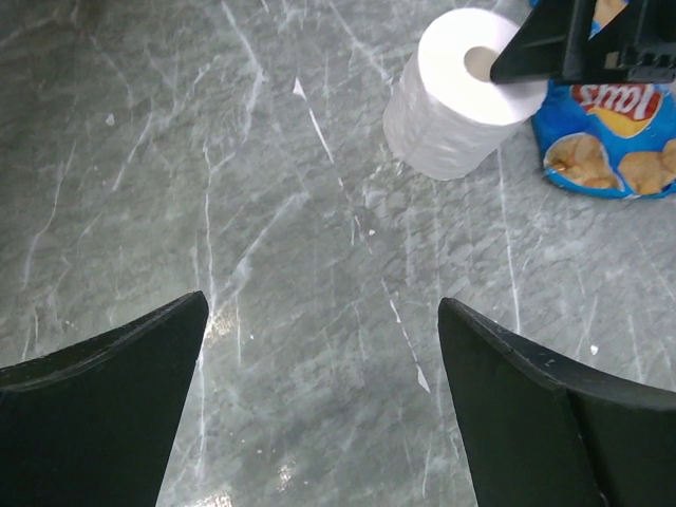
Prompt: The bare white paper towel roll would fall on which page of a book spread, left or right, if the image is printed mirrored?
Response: Left

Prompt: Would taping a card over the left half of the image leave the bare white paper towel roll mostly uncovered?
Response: Yes

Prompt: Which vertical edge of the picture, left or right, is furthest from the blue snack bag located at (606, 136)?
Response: Left

